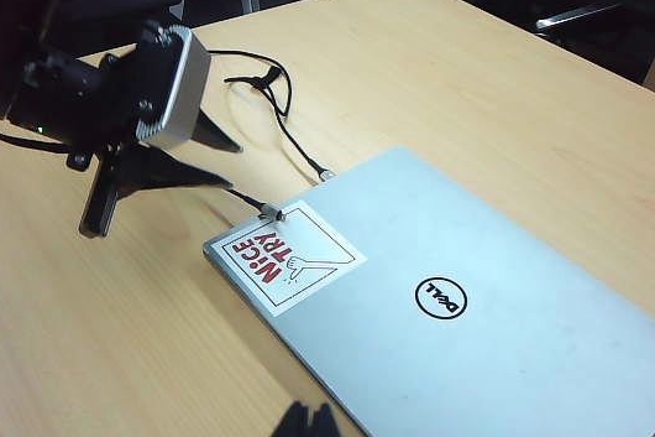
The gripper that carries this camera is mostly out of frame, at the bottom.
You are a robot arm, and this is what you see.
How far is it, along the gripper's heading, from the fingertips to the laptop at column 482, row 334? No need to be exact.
24 centimetres
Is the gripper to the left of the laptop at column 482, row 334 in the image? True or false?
true
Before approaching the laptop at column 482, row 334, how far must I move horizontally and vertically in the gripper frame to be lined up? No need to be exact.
9 centimetres to the right and 21 centimetres down
